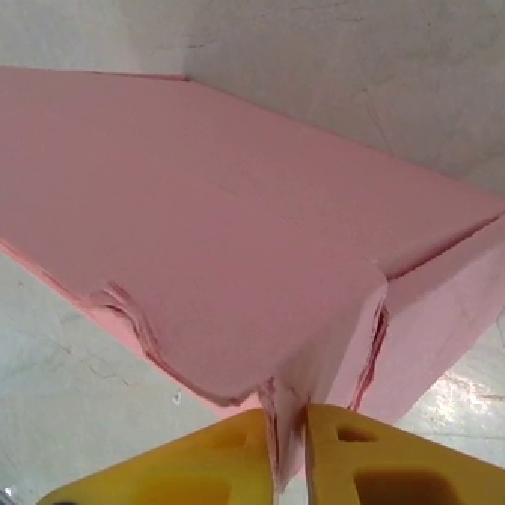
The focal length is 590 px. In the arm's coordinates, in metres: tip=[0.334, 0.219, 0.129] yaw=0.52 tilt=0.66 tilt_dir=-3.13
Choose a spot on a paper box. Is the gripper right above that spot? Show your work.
Paper box: at (186, 216)
Going straight down, the gripper lands at: (379, 371)
Error right in the picture ≈ -0.029 m
Error up in the picture ≈ 0.033 m
Picture right, in the arm's axes = (cos(yaw), sin(yaw)) = (cos(0.52), sin(0.52)) = (0.868, 0.497)
Picture up, in the arm's axes = (-sin(yaw), cos(yaw)) = (-0.497, 0.868)
Move = error right * picture right + error up * picture up = -0.029 * (0.868, 0.497) + 0.033 * (-0.497, 0.868) = (-0.042, 0.014) m
Target = tip + move = (0.334, 0.219) + (-0.042, 0.014) = (0.292, 0.233) m
Length of the move = sqrt((-0.042)^2 + 0.014^2) = 0.044 m
Lined up (within 0.02 m)? 0.044 >= 0.02, so no
